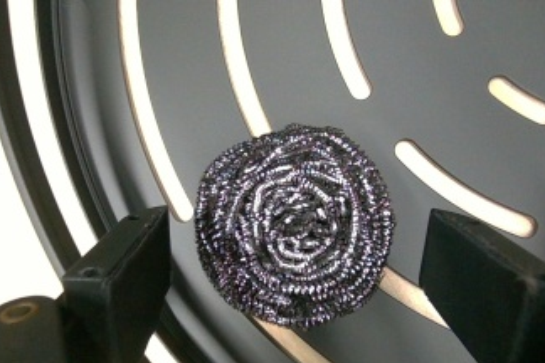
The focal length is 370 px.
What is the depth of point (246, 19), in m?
0.142
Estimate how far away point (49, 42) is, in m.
0.149
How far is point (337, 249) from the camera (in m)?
0.097
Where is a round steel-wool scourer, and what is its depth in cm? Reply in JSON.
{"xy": [293, 219], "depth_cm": 9.7}
